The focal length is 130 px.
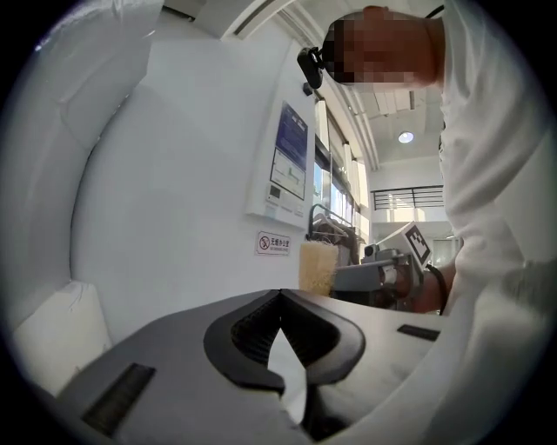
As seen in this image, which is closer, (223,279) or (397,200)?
(223,279)

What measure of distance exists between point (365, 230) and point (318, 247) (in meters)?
4.08

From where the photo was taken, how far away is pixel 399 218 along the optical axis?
3444mm

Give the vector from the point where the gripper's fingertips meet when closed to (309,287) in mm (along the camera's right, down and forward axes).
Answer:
(29, 23, 37)

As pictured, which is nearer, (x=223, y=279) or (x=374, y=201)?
(x=223, y=279)

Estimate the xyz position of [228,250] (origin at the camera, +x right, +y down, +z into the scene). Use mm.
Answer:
(-202, 109, 508)

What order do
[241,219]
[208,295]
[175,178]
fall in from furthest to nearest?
[241,219]
[208,295]
[175,178]

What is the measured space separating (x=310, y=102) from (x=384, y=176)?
4.60 metres

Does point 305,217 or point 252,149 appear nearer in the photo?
point 252,149

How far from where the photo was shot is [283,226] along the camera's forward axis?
2.468ft

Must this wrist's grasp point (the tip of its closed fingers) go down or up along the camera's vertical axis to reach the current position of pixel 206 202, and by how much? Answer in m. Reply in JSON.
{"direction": "up", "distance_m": 0.131}

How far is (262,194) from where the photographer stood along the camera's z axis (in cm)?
59.8

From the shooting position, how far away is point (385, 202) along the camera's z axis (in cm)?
383.3

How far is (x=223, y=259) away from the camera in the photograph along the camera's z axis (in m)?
0.49

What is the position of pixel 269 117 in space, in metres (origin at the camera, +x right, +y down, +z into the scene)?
(-0.053, -0.623, 0.645)

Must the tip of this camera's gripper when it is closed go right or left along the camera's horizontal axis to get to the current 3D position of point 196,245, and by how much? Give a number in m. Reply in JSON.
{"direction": "left", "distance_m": 0.296}

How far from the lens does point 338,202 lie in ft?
7.69

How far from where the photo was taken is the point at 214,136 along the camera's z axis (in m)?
0.45

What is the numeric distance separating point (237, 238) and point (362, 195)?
4.21 m

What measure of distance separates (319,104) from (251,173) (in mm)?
3135

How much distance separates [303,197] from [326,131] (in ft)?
6.74

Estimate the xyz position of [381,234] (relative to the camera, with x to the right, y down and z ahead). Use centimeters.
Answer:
(381.8, 38.1, 413.6)

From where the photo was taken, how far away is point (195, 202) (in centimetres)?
41.6

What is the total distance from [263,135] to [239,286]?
0.77 metres

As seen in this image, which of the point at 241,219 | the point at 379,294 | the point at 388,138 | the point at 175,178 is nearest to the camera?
the point at 379,294

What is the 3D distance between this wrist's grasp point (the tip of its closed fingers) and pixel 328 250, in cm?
6.8

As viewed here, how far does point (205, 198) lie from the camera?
444 mm
